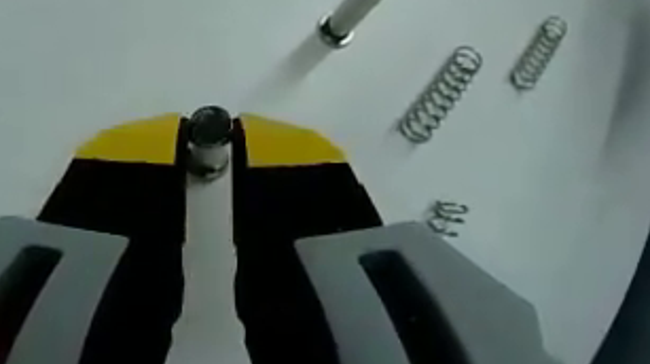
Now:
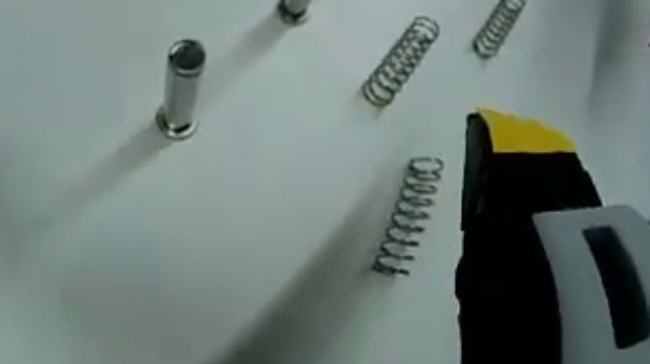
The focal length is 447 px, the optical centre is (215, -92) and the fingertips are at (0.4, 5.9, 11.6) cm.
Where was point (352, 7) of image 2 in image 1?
[394, 30]
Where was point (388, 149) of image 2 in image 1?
[418, 190]
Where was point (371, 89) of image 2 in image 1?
[409, 125]
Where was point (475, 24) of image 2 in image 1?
[514, 53]
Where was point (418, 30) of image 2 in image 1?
[460, 62]
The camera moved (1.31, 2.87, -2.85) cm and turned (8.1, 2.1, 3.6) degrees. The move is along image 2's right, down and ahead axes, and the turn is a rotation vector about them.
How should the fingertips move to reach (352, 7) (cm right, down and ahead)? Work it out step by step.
Same point in image 1: (394, 30)
Lens distortion: large, but it has little effect on this depth
Corrected for the turn = (394, 30) rotated by (-8.1, -2.1, -3.6) degrees = (393, 87)
Parallax in y = 87 - 7 = 80 px
Pixels from centre = 87 - (-92) = 179 px
Depth = (focal length * move down - pixels from centre * move ahead) / parallax = (447 * 2.87 - 179 * (-2.85)) / 80 = (1282.89 - (-510.15)) / 80 = 1793.04 / 80 = 22.4 cm
Right of the camera ~ 7.3 cm
Down from the camera ~ 5.2 cm
Offset = (right, down, depth) - fingertips = (7.3, 5.2, 22.4) - (0.4, 5.9, 11.6) = (6.9, -0.7, 10.8) cm
Would closing now pinch that exact spot? no
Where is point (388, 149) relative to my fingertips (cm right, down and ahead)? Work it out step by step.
Same point in image 1: (418, 190)
Lens distortion: too large to triangulate
Depth by eye ~ 16.1 cm
Right of the camera ~ 7.4 cm
Down from the camera ~ 10.3 cm
Offset = (right, down, depth) - fingertips = (7.4, 10.3, 16.1) - (0.4, 5.9, 11.6) = (7.0, 4.4, 4.5) cm
Would closing now pinch that exact spot? no
